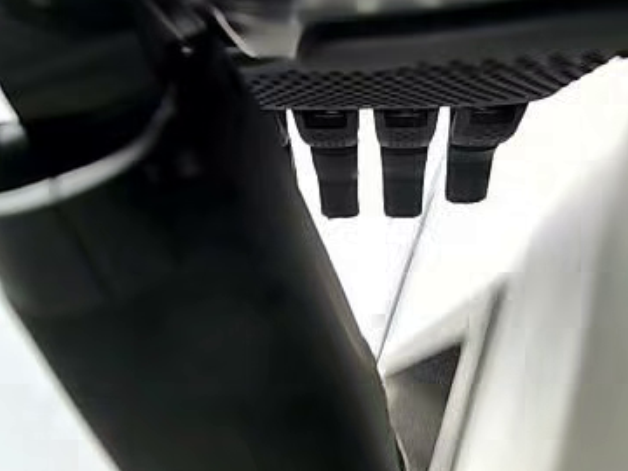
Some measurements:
Please tell me the depth of the point at (x=337, y=13) as seen from the camera. Report lengths in inches.
2.0
Give me the range from the camera to the point at (x=560, y=443). Report lengths in inches.
4.7
Give me the range from the camera to the point at (x=182, y=463). Report lengths in inches.
2.5
If I'm looking through this camera, how far away is the point at (x=334, y=412) (inches)?
2.5
In terms of distance from the camera, does the point at (x=538, y=300) exceed the point at (x=0, y=136)?
Yes.
